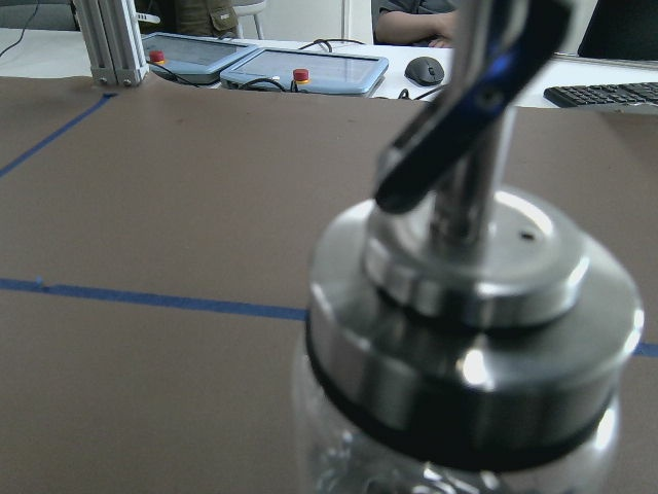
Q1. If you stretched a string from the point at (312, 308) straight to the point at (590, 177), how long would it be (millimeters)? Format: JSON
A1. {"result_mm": 423}

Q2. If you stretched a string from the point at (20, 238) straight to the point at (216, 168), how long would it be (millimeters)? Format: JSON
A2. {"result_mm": 173}

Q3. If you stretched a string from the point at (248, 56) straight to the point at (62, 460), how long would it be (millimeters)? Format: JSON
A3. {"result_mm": 949}

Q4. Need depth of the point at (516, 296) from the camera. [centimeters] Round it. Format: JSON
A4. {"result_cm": 10}

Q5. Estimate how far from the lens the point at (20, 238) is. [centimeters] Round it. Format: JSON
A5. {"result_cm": 36}

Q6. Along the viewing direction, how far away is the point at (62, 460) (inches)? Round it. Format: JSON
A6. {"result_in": 9}

